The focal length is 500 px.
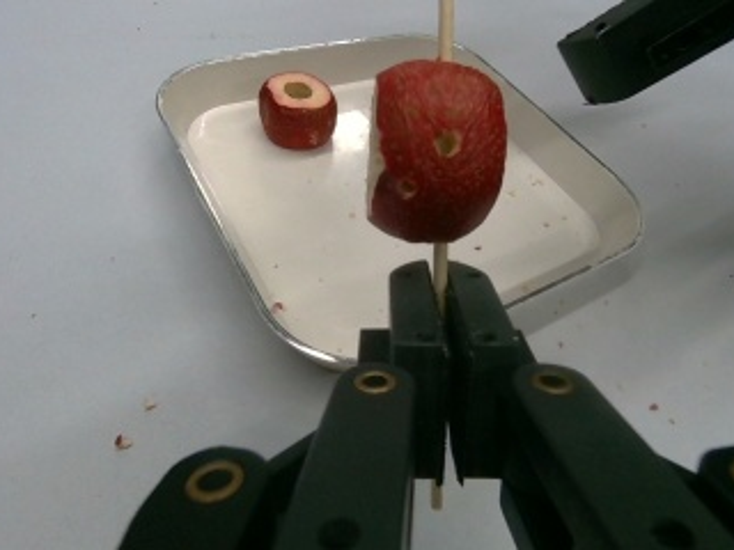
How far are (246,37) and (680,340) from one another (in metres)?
0.240

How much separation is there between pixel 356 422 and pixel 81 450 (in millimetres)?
97

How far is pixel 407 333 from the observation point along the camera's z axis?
78 millimetres

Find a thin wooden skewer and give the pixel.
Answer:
[446, 28]

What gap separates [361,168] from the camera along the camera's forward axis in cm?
20.0

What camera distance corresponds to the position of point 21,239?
0.160 metres

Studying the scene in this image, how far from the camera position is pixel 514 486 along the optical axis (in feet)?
0.229

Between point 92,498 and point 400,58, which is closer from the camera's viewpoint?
point 92,498

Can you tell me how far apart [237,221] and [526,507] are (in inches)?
5.40

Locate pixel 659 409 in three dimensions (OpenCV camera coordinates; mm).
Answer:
(93, 43, 154)

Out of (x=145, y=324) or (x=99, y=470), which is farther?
(x=145, y=324)

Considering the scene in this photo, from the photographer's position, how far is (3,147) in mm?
184

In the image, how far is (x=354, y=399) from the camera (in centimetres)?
6.5

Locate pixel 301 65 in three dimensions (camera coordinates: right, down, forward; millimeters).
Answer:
(-29, -93, 222)

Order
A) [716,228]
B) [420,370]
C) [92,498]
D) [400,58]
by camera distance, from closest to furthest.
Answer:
[420,370] → [92,498] → [716,228] → [400,58]

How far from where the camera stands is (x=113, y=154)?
0.190 meters

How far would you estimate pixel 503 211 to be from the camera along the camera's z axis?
19.7 cm

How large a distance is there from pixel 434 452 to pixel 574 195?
0.538ft
